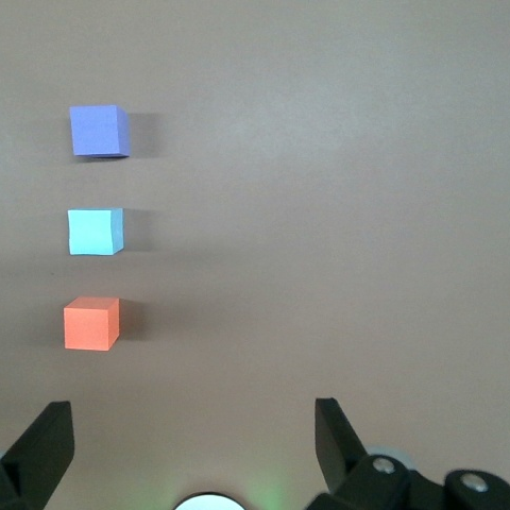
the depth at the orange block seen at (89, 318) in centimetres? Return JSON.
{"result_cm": 57.2}
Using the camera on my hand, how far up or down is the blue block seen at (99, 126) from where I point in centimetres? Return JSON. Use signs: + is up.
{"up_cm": 18.2}
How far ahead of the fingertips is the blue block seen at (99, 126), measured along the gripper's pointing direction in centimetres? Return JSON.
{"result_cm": 38.3}
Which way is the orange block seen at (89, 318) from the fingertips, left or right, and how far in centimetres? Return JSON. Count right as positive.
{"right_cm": -16.9}
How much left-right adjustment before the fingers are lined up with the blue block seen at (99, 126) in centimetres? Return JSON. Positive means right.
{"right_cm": -14.1}
